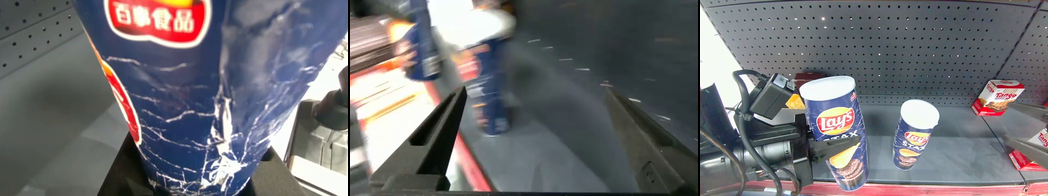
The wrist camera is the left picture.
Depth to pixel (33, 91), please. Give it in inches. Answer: 12.0
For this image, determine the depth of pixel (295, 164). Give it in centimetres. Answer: 43.2
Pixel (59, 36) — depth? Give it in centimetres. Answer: 36.3
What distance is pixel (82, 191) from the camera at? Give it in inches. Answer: 9.0
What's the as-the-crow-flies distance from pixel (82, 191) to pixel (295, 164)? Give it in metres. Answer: 0.410
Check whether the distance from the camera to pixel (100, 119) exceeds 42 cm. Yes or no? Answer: No
